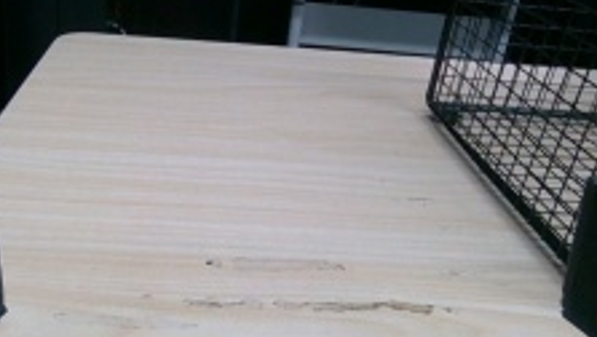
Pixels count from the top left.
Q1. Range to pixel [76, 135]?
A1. Looks like 315 millimetres.

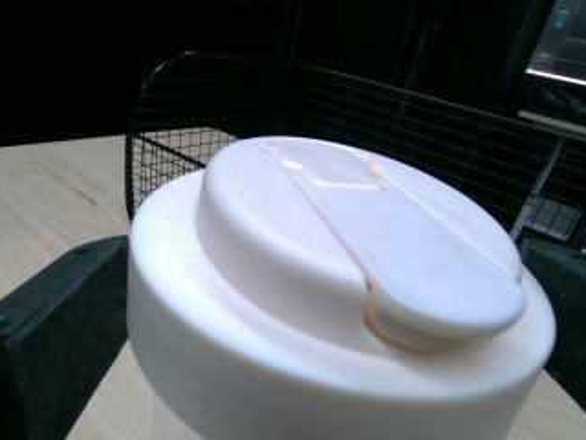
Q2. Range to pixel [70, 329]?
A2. Looks like 65 millimetres.

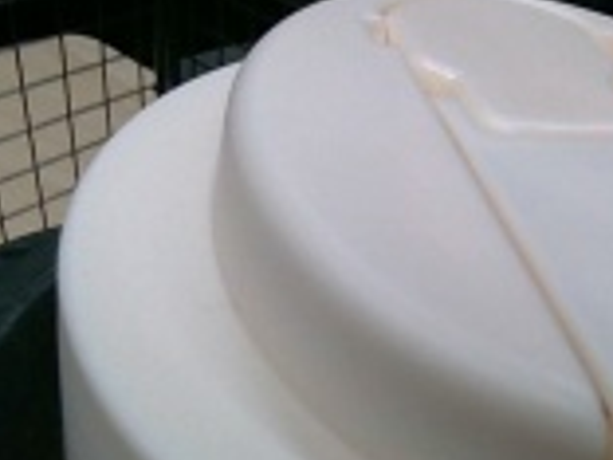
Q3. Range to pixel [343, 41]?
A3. Looks like 84 millimetres.

